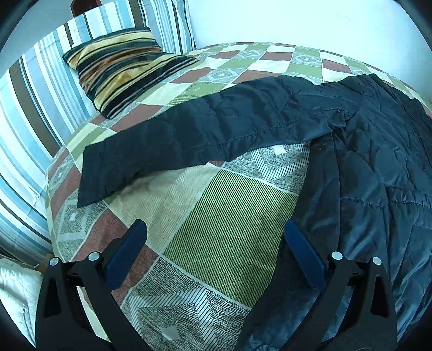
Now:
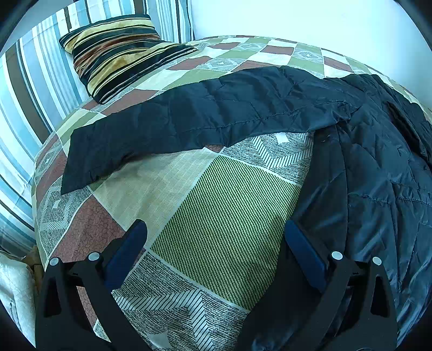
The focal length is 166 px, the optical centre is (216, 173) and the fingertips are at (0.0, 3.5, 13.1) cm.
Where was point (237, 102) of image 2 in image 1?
[237, 117]
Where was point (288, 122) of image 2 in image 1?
[284, 135]
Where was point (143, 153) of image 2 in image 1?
[153, 170]
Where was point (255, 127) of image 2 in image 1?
[253, 141]
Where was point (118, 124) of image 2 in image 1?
[128, 143]
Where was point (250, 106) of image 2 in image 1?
[249, 120]
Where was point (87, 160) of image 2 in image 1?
[101, 177]
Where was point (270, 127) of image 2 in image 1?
[266, 141]
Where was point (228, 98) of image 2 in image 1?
[228, 114]
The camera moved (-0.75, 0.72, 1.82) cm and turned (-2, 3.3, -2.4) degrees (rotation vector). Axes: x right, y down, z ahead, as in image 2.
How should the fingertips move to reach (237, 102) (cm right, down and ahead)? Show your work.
In image 1: (237, 117)
Lens distortion: too large to triangulate
Depth ≈ 18.6 cm
Right of the camera ≈ 2.5 cm
Down from the camera ≈ -8.7 cm
Offset = (right, down, depth) - fingertips = (2.5, -8.7, 18.6) - (0.0, 3.5, 13.1) = (2.5, -12.2, 5.5) cm
Would the fingertips close on that exact spot? no
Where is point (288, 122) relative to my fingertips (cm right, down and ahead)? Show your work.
In image 1: (284, 135)
Lens distortion: too large to triangulate
Depth ≈ 15.7 cm
Right of the camera ≈ 7.5 cm
Down from the camera ≈ -5.4 cm
Offset = (right, down, depth) - fingertips = (7.5, -5.4, 15.7) - (0.0, 3.5, 13.1) = (7.5, -8.9, 2.6) cm
Would the fingertips close on that exact spot? no
